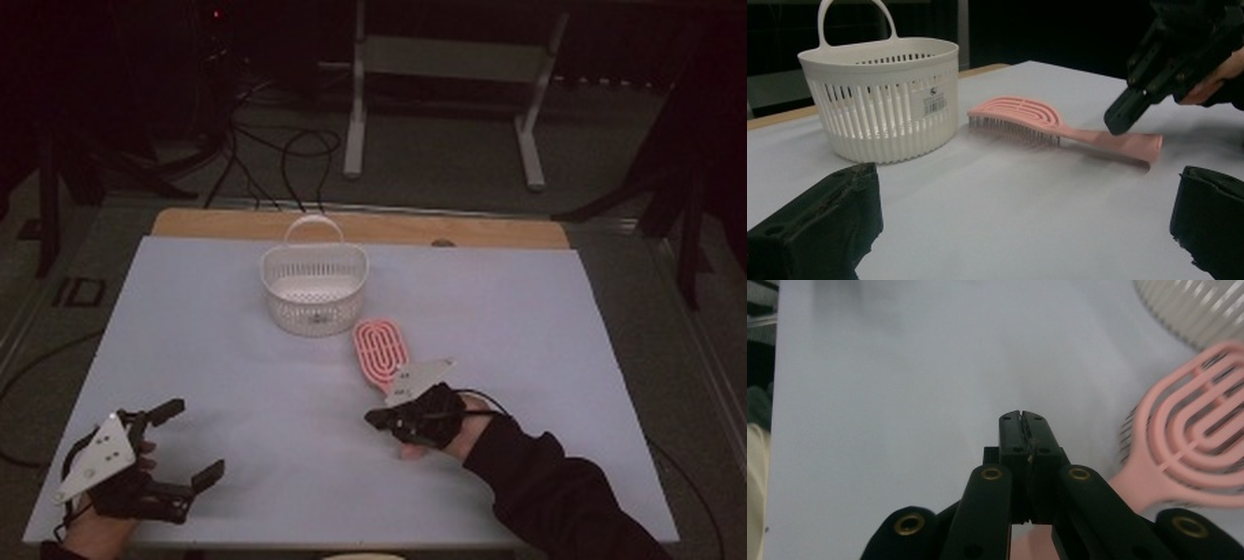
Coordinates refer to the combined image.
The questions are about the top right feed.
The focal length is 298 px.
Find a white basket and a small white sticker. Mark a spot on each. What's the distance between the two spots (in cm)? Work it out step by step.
White basket: pixel (878, 103), depth ≈ 26.6 cm
Small white sticker: pixel (935, 103), depth ≈ 30.3 cm
Offset in the image plane ≈ 4.5 cm
Depth offset = 30.3 - 26.6 = 3.7 cm
Distance = √(offset in the image plane² + depth offset²) = √(4.5² + 3.7²) = 5.8 cm
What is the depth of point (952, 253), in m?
0.207
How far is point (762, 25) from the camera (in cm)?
142.7
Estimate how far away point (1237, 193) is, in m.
0.070
